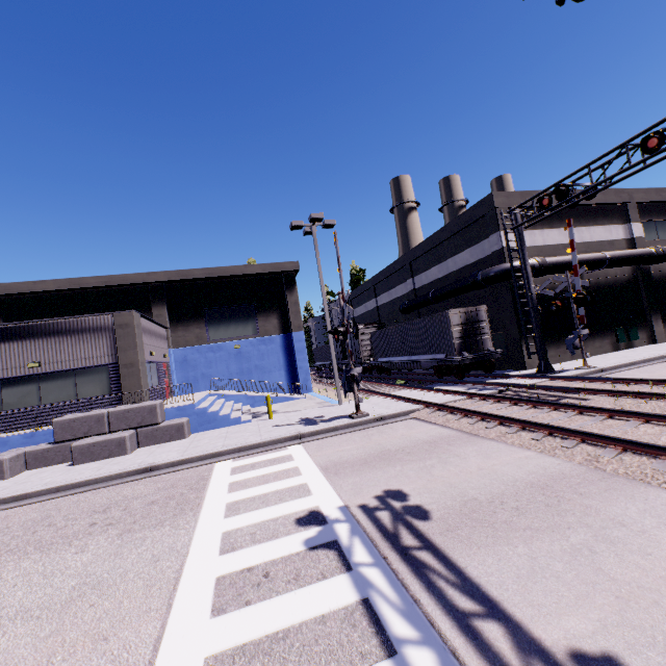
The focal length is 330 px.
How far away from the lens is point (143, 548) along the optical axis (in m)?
6.08

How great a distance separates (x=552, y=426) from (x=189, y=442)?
12781mm

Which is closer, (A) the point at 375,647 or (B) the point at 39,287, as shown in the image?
(A) the point at 375,647

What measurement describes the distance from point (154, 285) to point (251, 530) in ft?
75.9

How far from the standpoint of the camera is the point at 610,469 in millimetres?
6199

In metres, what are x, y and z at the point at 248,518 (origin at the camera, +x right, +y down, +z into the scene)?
(-1.69, 3.70, 6.64)

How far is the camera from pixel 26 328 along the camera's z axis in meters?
15.9

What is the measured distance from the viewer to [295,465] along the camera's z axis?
9.50 meters

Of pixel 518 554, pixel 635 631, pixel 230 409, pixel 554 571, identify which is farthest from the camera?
pixel 230 409

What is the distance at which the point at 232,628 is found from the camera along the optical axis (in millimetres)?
3895

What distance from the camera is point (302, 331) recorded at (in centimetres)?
2722

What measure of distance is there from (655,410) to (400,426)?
7228 millimetres

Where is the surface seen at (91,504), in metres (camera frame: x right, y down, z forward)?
(-6.49, 4.59, 8.93)

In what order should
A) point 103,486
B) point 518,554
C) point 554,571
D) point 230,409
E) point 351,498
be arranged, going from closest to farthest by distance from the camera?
point 554,571 < point 518,554 < point 351,498 < point 103,486 < point 230,409

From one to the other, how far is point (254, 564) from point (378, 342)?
24.3 meters

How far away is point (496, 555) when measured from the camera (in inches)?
175

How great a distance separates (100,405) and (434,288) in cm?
2411

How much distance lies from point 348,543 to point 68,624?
3.85 meters

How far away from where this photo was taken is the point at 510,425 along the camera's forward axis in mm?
9531

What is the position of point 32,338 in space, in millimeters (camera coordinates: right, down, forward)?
(-14390, 274, 15961)

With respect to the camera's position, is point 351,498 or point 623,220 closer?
point 351,498

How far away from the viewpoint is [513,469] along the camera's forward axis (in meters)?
6.98

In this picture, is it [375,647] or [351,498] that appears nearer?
[375,647]
